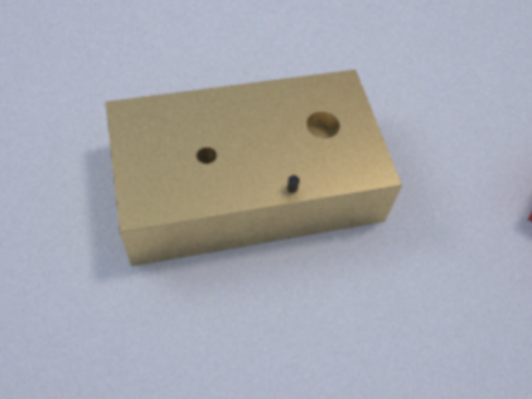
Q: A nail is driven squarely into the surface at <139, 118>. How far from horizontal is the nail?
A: about 90°
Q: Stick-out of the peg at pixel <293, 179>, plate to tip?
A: about 0.8 centimeters
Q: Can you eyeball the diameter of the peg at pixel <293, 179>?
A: about 0.6 centimeters
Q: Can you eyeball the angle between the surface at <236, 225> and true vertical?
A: about 0°
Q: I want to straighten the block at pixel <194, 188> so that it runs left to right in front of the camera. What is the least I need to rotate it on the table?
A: about 13°
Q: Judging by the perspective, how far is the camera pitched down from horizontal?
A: about 59°
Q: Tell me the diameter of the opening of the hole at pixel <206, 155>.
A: about 1.0 centimeters
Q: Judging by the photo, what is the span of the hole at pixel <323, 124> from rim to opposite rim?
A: about 1.8 centimeters
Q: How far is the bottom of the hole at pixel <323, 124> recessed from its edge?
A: about 1.1 centimeters
